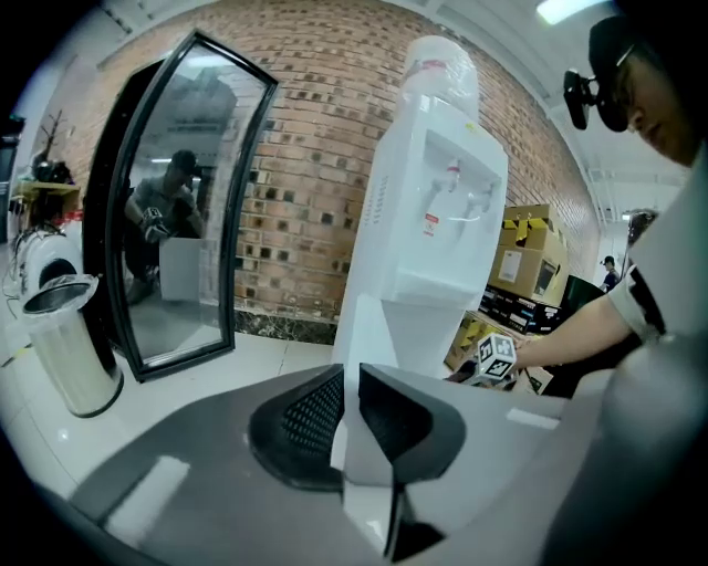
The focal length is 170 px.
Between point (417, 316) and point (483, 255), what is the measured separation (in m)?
0.228

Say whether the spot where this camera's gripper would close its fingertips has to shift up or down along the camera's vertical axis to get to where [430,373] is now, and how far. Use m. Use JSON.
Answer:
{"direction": "down", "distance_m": 0.236}

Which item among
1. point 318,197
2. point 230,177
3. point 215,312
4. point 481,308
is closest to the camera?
point 230,177

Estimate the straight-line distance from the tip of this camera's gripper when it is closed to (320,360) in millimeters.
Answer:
624

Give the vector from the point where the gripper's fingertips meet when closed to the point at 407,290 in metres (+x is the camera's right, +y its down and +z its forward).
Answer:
(0.098, -0.038, 0.201)

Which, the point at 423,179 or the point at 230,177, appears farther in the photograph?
the point at 230,177

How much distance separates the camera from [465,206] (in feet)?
1.070

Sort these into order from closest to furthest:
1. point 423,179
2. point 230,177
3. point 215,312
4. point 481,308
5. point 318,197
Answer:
point 423,179
point 230,177
point 215,312
point 318,197
point 481,308

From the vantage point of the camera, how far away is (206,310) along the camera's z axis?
487mm

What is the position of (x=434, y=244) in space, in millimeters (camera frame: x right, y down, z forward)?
(175, -81, 332)

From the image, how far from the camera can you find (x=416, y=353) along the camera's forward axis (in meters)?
0.427

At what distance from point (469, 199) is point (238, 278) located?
0.854 meters

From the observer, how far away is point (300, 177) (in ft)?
1.913

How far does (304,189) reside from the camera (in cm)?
59.9

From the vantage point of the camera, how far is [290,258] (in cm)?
66.0

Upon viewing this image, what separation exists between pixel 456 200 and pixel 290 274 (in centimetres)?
63.0

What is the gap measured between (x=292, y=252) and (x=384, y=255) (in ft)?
1.547

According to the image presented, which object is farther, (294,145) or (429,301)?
(294,145)

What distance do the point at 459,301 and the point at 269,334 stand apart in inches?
29.68

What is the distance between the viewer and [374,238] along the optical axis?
37.0 cm

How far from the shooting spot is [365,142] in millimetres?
578

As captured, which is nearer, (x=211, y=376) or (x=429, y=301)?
(x=429, y=301)

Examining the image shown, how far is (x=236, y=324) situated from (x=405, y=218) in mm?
805

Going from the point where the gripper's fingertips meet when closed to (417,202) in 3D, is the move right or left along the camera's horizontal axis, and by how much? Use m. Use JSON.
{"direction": "right", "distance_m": 0.121}

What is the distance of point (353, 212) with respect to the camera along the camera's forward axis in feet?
2.140

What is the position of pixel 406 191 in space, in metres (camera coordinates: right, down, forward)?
(0.096, -0.162, 0.268)

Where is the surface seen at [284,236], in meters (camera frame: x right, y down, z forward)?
(-0.274, -0.188, 0.634)
